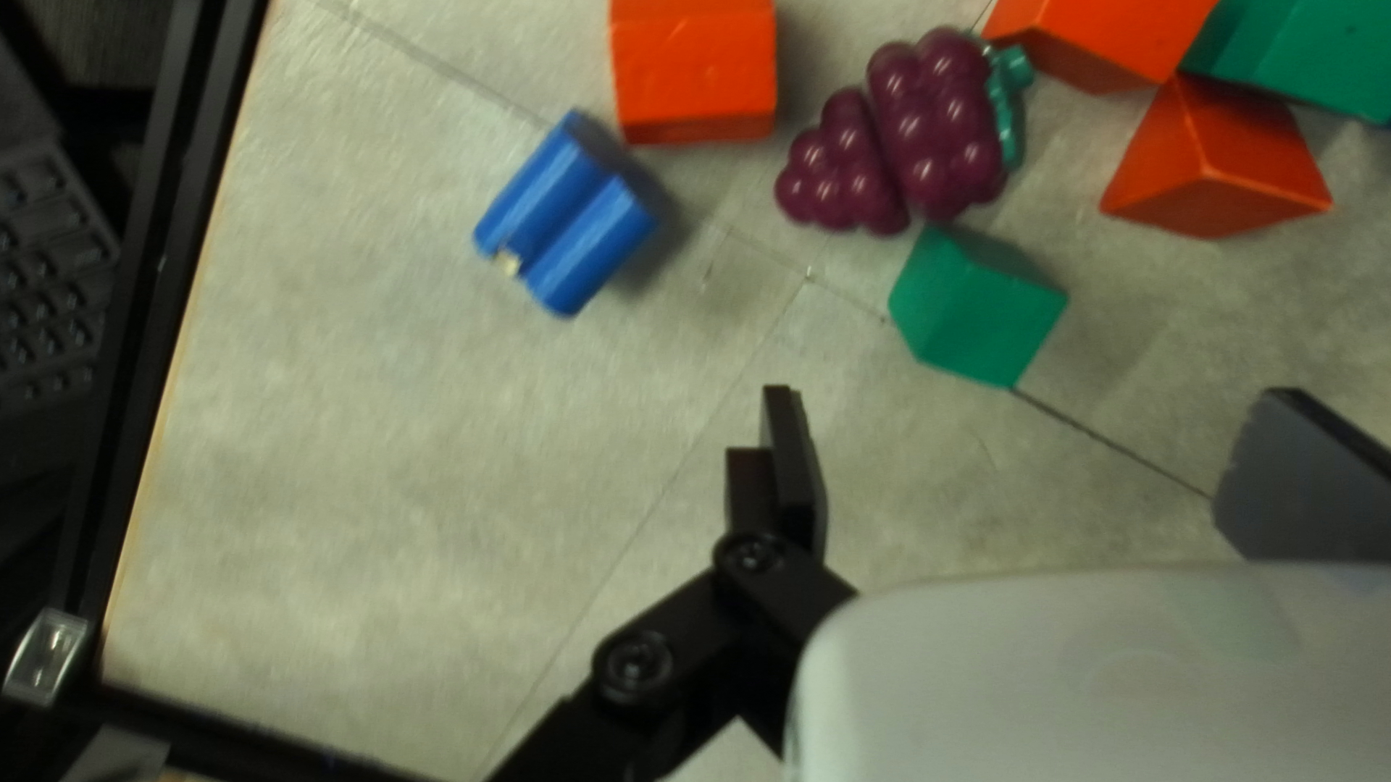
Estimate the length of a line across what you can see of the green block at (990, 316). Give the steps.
Actual size ≈ 4.8 cm
Endpoints: (901, 271), (1042, 342)
Size in pixels = √((1042 - 901)² + (342 - 271)²) = 158 px
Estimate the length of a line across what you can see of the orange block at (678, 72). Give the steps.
Actual size ≈ 4.0 cm
Endpoints: (611, 72), (776, 72)
Size in pixels = 776 - 611 = 165 px
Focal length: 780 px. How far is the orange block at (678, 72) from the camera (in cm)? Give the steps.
Depth = focal length × actual size / size in pixels = 780 × 4.0 / 165 = 18.9 cm
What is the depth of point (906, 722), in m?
0.068
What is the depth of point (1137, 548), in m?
0.309
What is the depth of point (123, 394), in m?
0.272
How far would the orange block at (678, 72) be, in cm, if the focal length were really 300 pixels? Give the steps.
Depth = focal length × actual size / size in pixels = 300 × 4.0 / 165 = 7.3 cm
